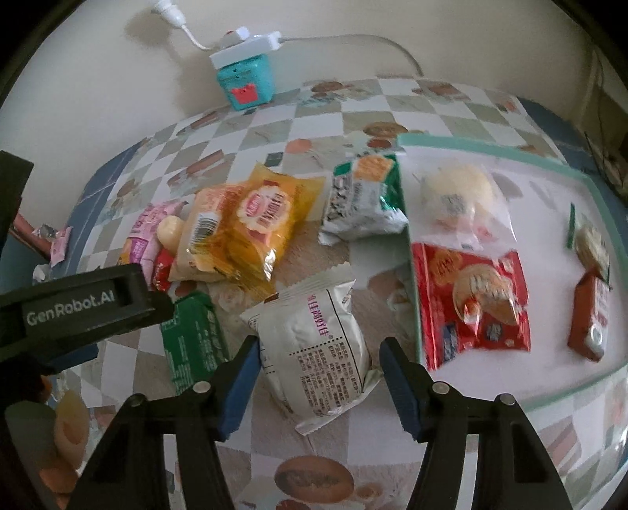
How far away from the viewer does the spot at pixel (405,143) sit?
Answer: 191 mm
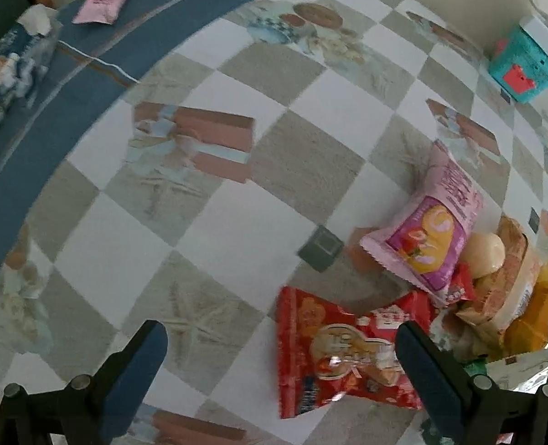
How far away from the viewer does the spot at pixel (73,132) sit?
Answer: 170 mm
